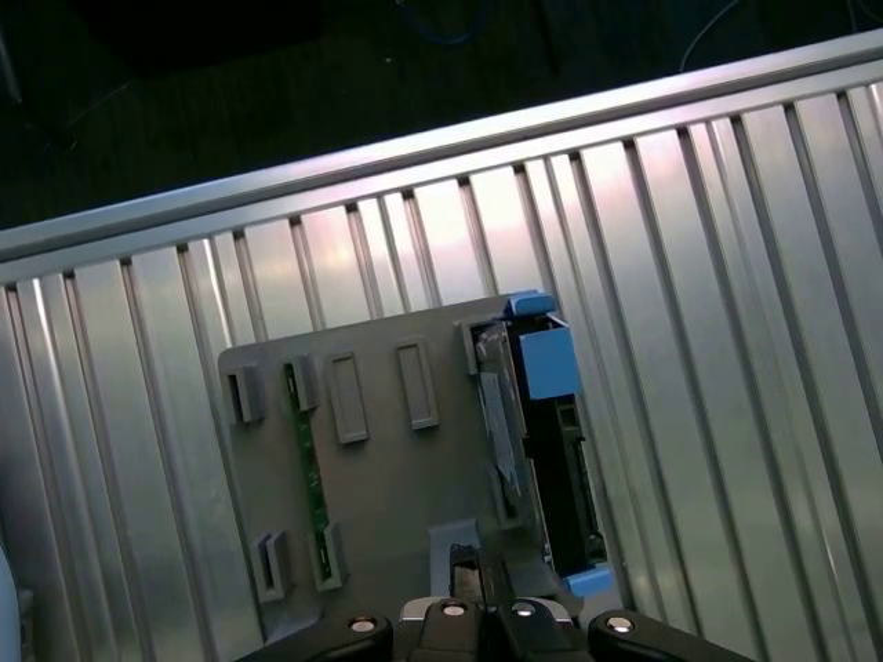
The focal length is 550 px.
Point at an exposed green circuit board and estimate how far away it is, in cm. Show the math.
Pixel: (301, 417)
Endpoints: (290, 365), (330, 576)
Size in pixels = √((330 − 290)² + (576 − 365)²) = 215 px
True size ≈ 13.4 cm
Distance from the camera = focal length × true size ÷ size in pixels = 550 × 13.4 ÷ 215 = 34.3 cm
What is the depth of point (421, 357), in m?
0.355
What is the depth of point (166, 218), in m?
0.372
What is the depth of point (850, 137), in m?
0.384
